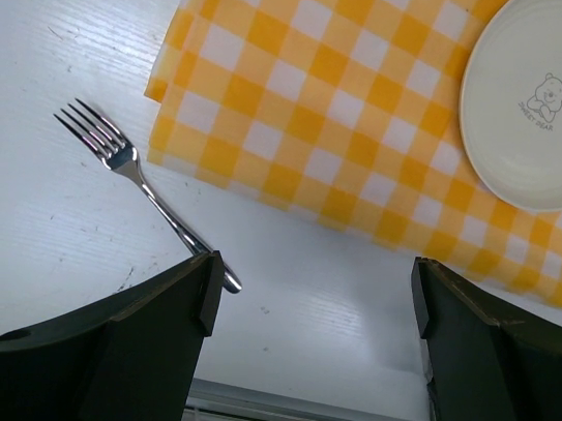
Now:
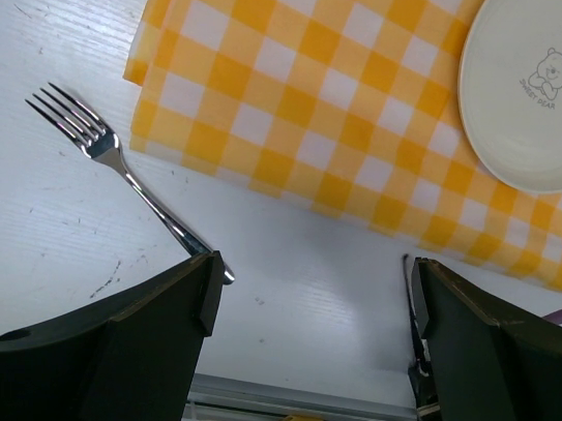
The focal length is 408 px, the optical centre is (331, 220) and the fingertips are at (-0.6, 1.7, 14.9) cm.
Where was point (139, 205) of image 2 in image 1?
[153, 214]
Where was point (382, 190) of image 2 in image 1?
[385, 205]
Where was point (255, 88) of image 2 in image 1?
[266, 106]
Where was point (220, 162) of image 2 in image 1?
[232, 176]
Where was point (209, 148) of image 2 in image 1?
[222, 162]
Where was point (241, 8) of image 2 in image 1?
[256, 33]
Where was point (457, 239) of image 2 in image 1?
[458, 254]
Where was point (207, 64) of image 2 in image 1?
[223, 84]
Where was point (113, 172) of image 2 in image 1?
[130, 182]
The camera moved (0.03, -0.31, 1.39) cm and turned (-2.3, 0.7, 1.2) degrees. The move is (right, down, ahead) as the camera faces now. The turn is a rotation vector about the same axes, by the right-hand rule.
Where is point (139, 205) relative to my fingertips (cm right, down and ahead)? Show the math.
Match in image 1: (153, 214)
Lens distortion: small
With the camera's turn undone = (153, 214) rotated by (2.3, -0.7, -1.2) degrees = (147, 201)
Disparity in x = 147 − 139 = 8 px, too small to triangulate
Depth by eye ≈ 31.2 cm
Right of the camera = (x − centre x) × depth ÷ focal length = (139 − 331) × 31.2 ÷ 408 = -14.7 cm
Down from the camera = (y − centre y) × depth ÷ focal length = (205 − 220) × 31.2 ÷ 408 = -1.1 cm
From the fingertips = (right, down, depth) − fingertips = (-14.7, -1.1, 31.2) − (-0.6, 1.7, 14.9) = (-14.1, -2.8, 16.3) cm
Would the fingertips close on that exact spot? no
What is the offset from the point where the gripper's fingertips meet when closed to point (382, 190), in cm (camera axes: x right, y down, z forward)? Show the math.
Match in image 1: (385, 205)
Lens distortion: small
With the camera's turn undone = (385, 205) rotated by (2.3, -0.7, -1.2) degrees = (380, 188)
Disparity in x = 380 − 382 = -2 px, too small to triangulate
Depth by eye ≈ 33.9 cm
Right of the camera = (x − centre x) × depth ÷ focal length = (382 − 331) × 33.9 ÷ 408 = 4.2 cm
Down from the camera = (y − centre y) × depth ÷ focal length = (190 − 220) × 33.9 ÷ 408 = -2.5 cm
From the fingertips = (right, down, depth) − fingertips = (4.2, -2.5, 33.9) − (-0.6, 1.7, 14.9) = (4.8, -4.2, 19.0) cm
Would the fingertips close on that exact spot? no
